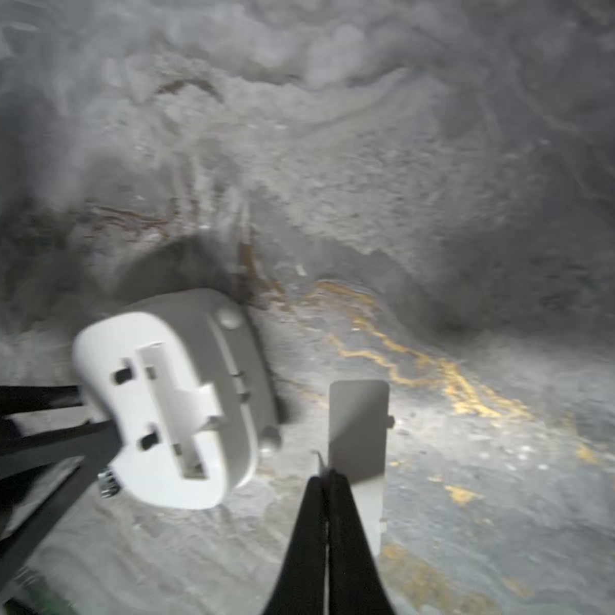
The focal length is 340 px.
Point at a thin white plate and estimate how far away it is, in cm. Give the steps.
Position in the image: (357, 421)
Endpoints: (328, 466), (384, 468)
Span in pixels = sqrt((384 - 328)^2 + (468 - 466)^2) = 56 px
True span ≈ 1.5 cm
Depth = focal length * true span / span in pixels = 340 * 1.5 / 56 = 9.1 cm
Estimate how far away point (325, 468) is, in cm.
9.5
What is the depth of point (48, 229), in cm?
23.9
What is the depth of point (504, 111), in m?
0.108
